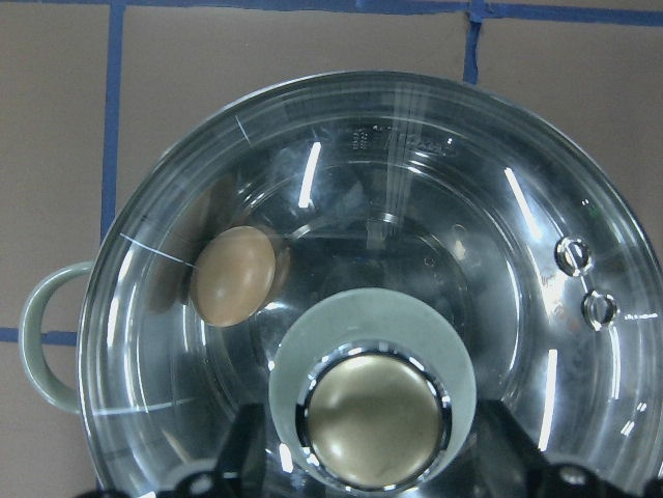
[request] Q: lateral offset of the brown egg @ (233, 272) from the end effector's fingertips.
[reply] Left by 0.066 m.
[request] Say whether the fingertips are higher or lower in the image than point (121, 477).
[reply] Higher.
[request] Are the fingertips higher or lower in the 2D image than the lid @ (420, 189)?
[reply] Lower.
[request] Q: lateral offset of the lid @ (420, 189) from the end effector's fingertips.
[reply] Right by 0.036 m.
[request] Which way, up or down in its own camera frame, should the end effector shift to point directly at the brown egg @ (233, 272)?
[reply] Up.
